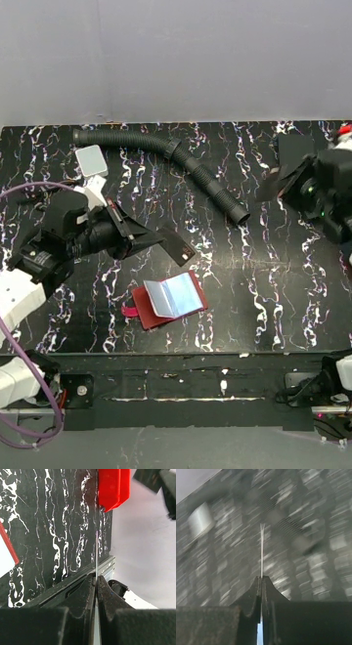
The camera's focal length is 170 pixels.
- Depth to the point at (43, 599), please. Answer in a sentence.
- That's 44.7 centimetres.
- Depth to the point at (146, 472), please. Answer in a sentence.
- That's 30.4 centimetres.
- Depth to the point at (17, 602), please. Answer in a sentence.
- That's 37.2 centimetres.
